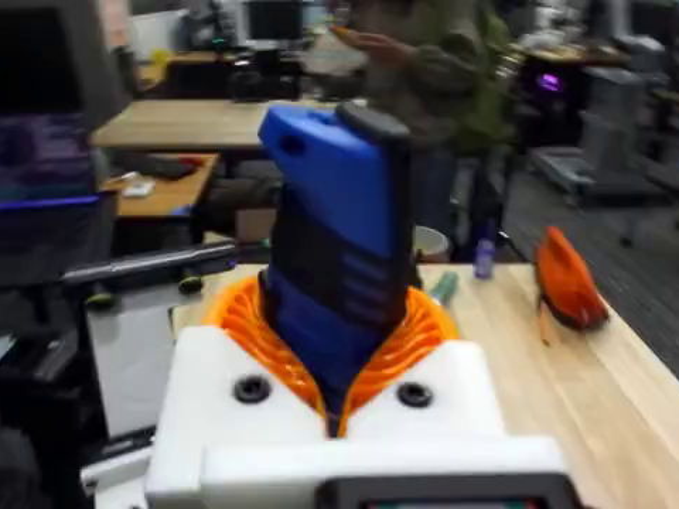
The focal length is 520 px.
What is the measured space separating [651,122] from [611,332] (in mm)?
3265

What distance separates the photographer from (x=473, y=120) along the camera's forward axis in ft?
5.591

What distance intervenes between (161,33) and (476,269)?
4.794 metres

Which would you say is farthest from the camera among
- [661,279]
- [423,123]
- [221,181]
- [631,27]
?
[631,27]

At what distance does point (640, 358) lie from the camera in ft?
2.606

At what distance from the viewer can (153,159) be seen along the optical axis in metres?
1.848

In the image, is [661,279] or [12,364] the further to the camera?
[661,279]

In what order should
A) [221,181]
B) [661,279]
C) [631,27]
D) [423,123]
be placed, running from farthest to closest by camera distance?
[631,27] > [221,181] > [661,279] > [423,123]

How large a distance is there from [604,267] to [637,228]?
63.9 cm

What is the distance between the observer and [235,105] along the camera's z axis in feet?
9.313

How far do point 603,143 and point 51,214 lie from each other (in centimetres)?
332.4

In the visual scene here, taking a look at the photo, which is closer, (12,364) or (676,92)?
(12,364)

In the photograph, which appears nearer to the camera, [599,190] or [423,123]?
[423,123]

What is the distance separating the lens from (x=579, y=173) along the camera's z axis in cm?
347.1

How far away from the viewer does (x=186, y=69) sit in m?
4.389

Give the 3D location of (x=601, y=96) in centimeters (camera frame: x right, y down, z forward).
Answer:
(168.4, -101.7, 337.7)

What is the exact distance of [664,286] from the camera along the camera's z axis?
8.266 ft

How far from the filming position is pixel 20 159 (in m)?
1.074

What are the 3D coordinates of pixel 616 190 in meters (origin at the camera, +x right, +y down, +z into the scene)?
(1.761, -0.412, 3.365)

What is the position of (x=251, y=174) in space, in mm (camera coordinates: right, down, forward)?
(-673, -607, 3891)

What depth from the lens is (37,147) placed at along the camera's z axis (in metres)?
1.076

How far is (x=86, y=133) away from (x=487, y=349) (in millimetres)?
920

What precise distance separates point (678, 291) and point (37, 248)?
8.618 ft
